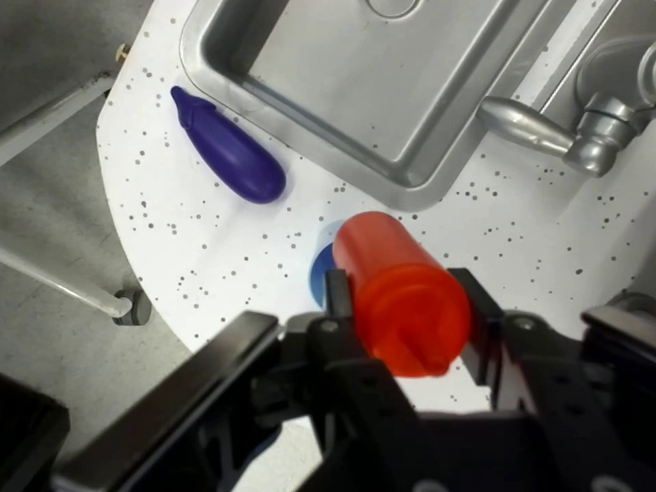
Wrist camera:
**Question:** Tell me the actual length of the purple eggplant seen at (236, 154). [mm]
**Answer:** 79 mm

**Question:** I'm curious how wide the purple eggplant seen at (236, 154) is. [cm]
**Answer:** 2.8 cm

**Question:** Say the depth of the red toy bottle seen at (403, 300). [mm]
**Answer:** 140 mm

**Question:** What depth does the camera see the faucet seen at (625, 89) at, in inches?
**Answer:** 9.5 in

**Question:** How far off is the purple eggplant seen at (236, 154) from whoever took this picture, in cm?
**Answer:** 28.5 cm

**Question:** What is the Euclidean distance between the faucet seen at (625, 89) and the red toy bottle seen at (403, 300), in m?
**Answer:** 0.185 m

